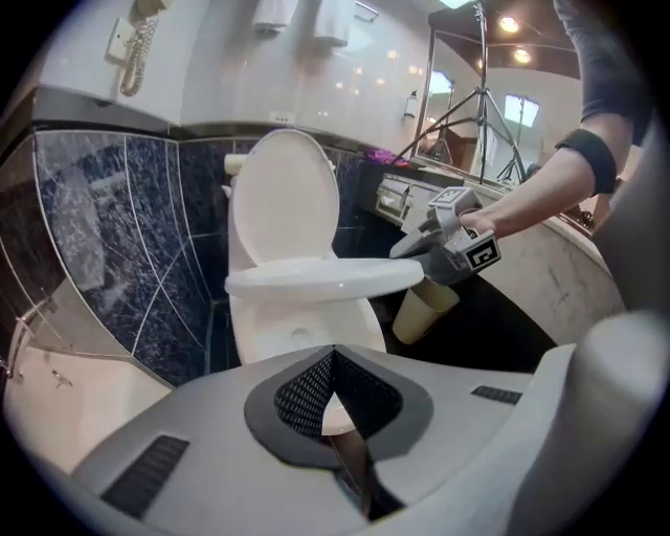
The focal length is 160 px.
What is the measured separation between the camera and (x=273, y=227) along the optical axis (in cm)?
49.2

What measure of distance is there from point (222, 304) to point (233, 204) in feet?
2.29

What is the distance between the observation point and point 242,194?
40.9cm

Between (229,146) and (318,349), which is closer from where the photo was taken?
(318,349)

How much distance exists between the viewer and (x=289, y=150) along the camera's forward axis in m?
0.43

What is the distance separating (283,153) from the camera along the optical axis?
42.2 cm

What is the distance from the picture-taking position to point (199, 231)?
0.59m

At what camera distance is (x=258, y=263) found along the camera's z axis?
1.628 ft

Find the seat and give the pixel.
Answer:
(326, 277)

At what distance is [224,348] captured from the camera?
64.2 centimetres

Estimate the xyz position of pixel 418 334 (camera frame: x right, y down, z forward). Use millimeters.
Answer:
(465, 368, 747)

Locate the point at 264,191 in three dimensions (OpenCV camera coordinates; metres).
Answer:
(-0.206, -0.231, 0.439)

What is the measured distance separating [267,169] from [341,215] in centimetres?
50.6

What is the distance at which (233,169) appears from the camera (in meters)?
0.47

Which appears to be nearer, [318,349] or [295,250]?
[318,349]

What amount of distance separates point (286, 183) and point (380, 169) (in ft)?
1.40

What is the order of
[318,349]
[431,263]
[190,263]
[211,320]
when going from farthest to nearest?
[211,320], [190,263], [431,263], [318,349]

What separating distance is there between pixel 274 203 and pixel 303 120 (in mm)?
410
